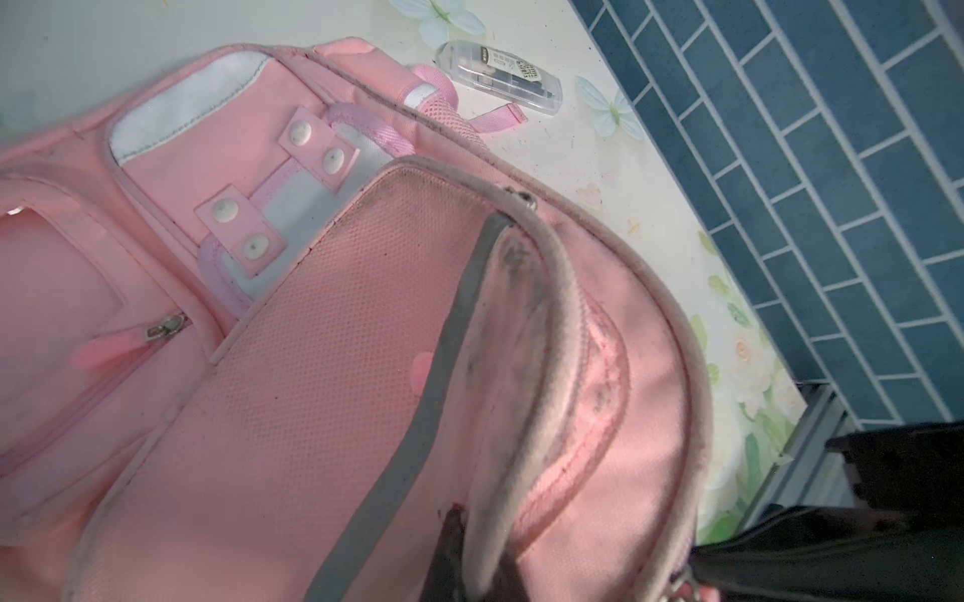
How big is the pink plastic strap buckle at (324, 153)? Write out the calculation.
Physical span ≈ 5.1 cm
Edges: (288, 123), (348, 173)
Span in pixels = √((348 − 288)² + (173 − 123)²) = 78 px
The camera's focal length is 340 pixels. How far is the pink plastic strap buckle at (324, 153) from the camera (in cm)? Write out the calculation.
Distance from the camera = focal length × physical span ÷ span in pixels = 340 × 5.1 ÷ 78 = 22.2 cm
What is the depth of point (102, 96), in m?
0.246
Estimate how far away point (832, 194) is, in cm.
39.7
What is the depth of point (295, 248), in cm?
20.1
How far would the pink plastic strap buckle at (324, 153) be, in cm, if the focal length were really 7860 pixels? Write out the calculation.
Distance from the camera = focal length × physical span ÷ span in pixels = 7860 × 5.1 ÷ 78 = 513.9 cm
